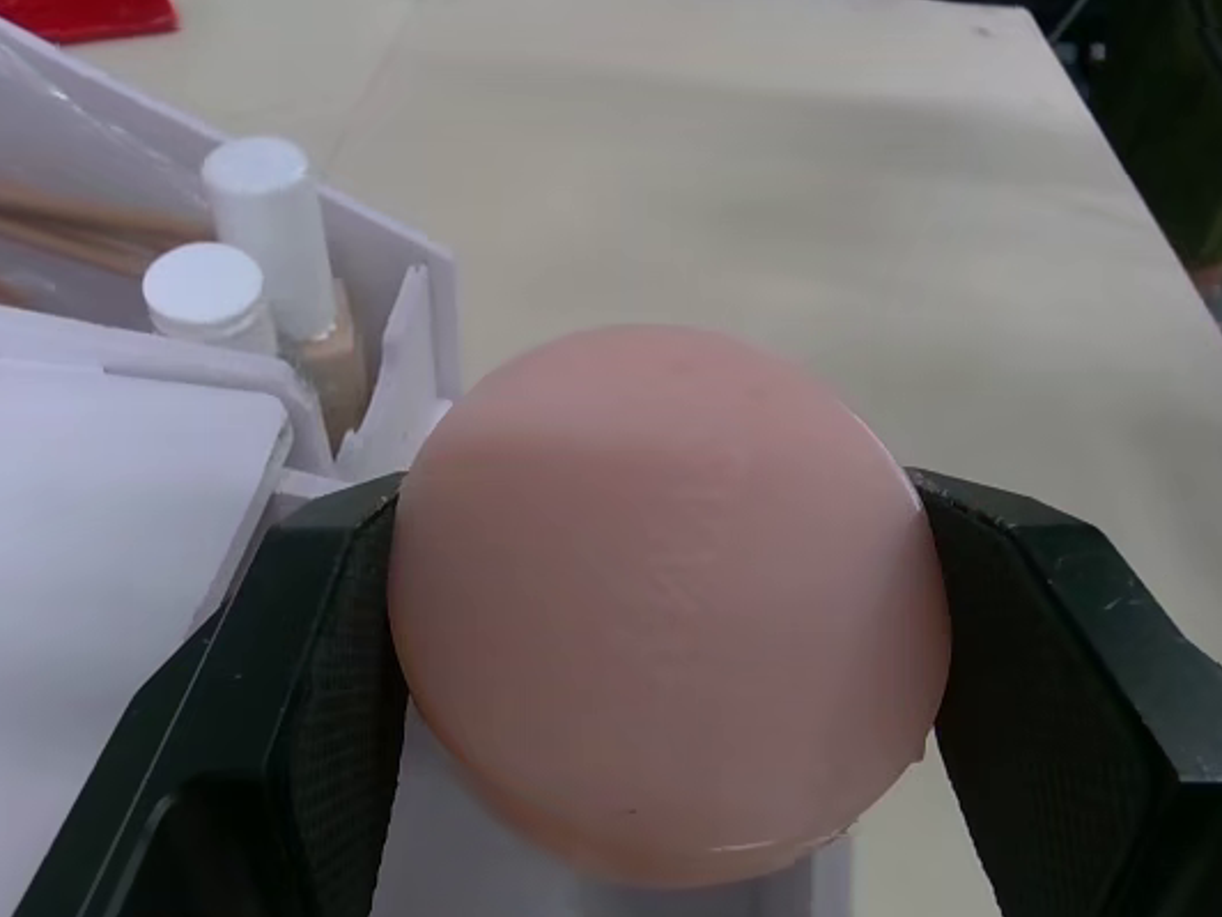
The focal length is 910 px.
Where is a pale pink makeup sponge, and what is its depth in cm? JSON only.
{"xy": [669, 603], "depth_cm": 8.3}
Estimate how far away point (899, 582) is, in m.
0.087
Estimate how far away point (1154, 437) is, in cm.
33.2
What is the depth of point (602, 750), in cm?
7.9
